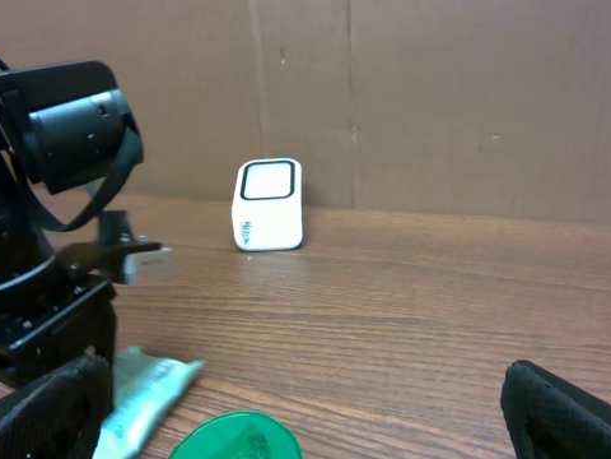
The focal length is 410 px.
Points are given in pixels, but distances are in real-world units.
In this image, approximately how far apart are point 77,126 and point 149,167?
563mm

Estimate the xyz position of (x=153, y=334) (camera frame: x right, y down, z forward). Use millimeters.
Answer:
(-148, 103, 403)

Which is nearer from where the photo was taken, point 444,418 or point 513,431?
point 513,431

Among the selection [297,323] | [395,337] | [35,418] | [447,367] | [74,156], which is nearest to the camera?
[35,418]

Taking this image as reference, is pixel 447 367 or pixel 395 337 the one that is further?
pixel 395 337

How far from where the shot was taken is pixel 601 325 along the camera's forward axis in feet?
1.21

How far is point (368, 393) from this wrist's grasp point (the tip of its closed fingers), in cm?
24.9

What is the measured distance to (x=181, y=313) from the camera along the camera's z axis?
0.43 meters

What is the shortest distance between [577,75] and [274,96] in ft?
1.29

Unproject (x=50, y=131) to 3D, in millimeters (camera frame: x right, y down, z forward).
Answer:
(-135, -52, 218)

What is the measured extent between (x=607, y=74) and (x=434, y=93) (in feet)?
0.64

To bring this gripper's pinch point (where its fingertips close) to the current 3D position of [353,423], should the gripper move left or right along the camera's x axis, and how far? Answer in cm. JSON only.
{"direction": "right", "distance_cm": 3.4}

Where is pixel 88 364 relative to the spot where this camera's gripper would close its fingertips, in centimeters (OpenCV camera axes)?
(-4.7, -0.6, -0.6)

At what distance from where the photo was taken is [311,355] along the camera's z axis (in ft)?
1.19

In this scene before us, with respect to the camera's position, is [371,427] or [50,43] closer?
[371,427]

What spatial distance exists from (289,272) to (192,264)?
129 mm

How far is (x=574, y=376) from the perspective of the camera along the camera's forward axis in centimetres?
31.8

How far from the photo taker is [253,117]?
2.124ft

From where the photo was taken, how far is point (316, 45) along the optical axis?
22.34 inches

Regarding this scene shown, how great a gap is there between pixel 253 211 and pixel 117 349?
22.2 centimetres

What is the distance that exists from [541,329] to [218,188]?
1.767 feet

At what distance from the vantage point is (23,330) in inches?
8.93

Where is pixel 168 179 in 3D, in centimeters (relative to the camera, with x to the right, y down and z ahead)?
(-25.1, -9.3, 75.8)

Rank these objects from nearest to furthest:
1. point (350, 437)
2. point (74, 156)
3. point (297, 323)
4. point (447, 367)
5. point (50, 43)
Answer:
point (74, 156) < point (350, 437) < point (447, 367) < point (297, 323) < point (50, 43)

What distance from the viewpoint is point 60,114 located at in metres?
0.22

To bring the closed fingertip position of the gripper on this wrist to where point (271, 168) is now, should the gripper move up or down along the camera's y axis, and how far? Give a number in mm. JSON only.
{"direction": "up", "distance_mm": 119}

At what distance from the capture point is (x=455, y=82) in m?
0.53
